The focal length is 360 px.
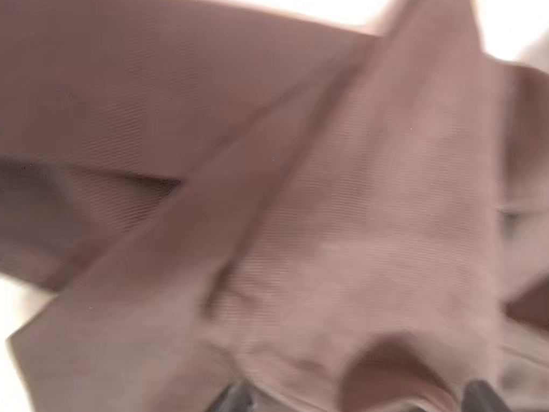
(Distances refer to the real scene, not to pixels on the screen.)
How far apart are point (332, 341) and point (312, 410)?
0.088 feet

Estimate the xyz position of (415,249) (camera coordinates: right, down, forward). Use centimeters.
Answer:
(5.9, 1.7, 14.2)

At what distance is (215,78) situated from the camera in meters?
0.166

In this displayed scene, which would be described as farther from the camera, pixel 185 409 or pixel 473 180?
pixel 185 409

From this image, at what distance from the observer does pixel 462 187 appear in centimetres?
13.9

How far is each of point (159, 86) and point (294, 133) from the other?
59mm

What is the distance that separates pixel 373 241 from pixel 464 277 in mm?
42

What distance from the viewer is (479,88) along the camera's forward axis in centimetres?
14.6

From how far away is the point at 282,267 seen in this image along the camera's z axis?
148 mm

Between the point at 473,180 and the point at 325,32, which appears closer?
the point at 473,180

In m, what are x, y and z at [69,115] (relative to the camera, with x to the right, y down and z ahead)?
(-0.077, -0.033, 0.162)

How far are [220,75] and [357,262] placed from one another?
96 millimetres

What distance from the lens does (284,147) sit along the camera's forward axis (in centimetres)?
15.7

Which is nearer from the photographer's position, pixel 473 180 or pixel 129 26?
pixel 473 180

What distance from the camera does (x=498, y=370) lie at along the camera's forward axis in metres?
0.145

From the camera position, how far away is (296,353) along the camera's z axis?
15.4 centimetres

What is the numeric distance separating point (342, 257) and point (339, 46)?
0.093m

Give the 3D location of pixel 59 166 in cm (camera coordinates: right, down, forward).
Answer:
(-8.1, -1.5, 16.4)

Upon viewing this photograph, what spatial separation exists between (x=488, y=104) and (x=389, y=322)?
3.95 inches

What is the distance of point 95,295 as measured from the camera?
0.515 ft

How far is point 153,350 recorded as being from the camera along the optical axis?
159 millimetres
